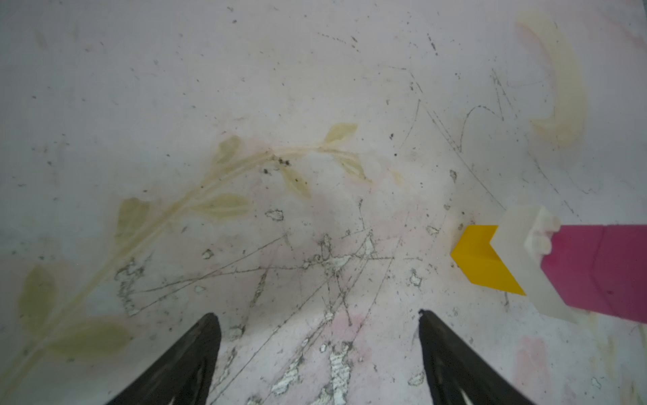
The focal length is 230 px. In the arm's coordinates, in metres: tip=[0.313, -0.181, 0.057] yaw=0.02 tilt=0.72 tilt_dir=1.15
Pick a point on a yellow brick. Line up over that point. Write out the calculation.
Yellow brick: pixel (475, 256)
Going straight down, the gripper lands at: (294, 301)
Offset right in the image: about 0.124 m
Offset up in the image: about 0.022 m
Image right, in the arm's axes = (cos(yaw), sin(yaw)) = (cos(0.02), sin(0.02)) = (1.000, 0.020)
Image up, in the arm's axes = (-sin(yaw), cos(yaw)) = (-0.020, 1.000)
Move = offset right * image right + offset up * image up = 0.124 * (1.000, 0.020) + 0.022 * (-0.020, 1.000) = (0.124, 0.024) m
Target = tip + move = (0.313, -0.181) + (0.124, 0.024) = (0.437, -0.157) m
Length of the move = sqrt(0.124^2 + 0.024^2) = 0.126 m
Lined up before moving (within 0.02 m)? 0.126 >= 0.02, so no
